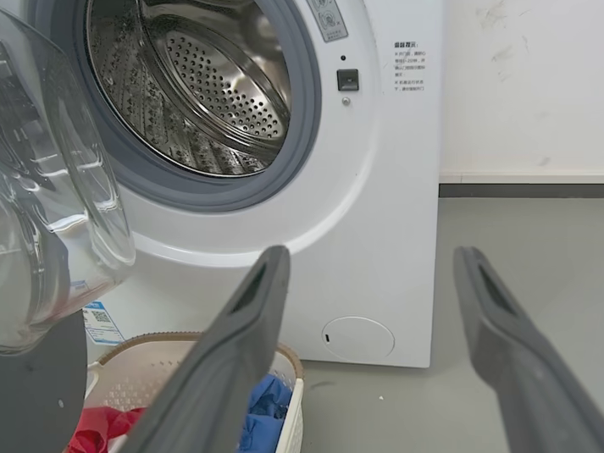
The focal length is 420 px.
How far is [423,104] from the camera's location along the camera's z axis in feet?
1.358

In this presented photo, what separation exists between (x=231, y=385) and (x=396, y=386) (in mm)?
660

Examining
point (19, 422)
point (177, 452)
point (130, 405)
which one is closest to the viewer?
point (177, 452)

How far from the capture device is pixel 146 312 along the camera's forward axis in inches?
28.42

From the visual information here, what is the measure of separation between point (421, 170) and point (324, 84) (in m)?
0.141

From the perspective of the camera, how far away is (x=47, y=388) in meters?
0.284

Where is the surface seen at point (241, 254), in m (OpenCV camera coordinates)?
(-0.084, 0.039, 0.612)

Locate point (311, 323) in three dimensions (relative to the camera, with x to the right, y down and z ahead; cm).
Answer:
(1.4, 14.8, 64.4)

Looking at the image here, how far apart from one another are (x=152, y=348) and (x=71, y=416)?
13.98 inches

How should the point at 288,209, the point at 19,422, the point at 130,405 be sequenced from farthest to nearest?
1. the point at 130,405
2. the point at 288,209
3. the point at 19,422

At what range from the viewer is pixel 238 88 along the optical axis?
0.872 m

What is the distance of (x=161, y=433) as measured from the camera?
68mm

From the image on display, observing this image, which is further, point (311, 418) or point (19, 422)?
point (311, 418)

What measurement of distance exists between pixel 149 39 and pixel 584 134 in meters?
0.979

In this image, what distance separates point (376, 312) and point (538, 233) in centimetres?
57.5

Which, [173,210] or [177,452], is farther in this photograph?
[173,210]

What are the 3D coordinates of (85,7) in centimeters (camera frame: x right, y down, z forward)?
(-25.7, -26.2, 53.6)

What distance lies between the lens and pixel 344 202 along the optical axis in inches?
20.39

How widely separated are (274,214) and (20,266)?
32.4 centimetres

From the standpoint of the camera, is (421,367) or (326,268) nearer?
(326,268)

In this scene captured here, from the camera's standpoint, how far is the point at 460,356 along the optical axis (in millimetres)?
693

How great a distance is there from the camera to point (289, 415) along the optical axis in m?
0.472

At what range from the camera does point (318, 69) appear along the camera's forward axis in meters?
0.445
